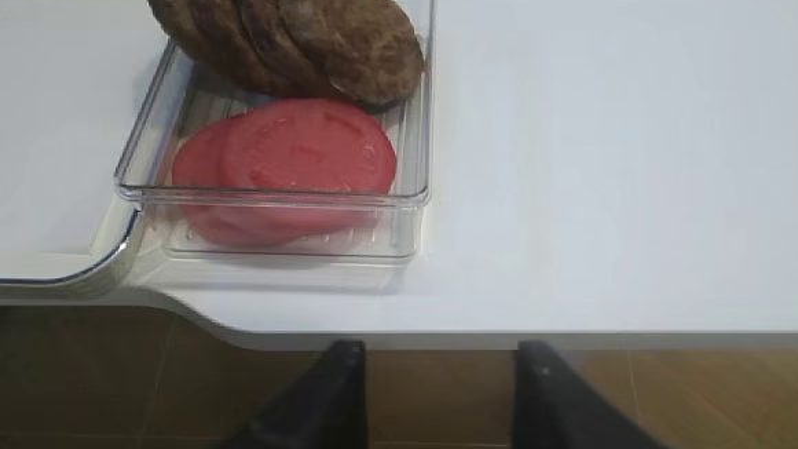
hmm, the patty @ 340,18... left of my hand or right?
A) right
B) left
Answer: B
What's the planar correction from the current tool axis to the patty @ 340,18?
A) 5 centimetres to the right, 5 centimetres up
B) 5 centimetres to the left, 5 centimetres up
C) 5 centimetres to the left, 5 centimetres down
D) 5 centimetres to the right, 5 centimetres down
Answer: B
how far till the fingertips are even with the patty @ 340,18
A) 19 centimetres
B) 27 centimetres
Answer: B
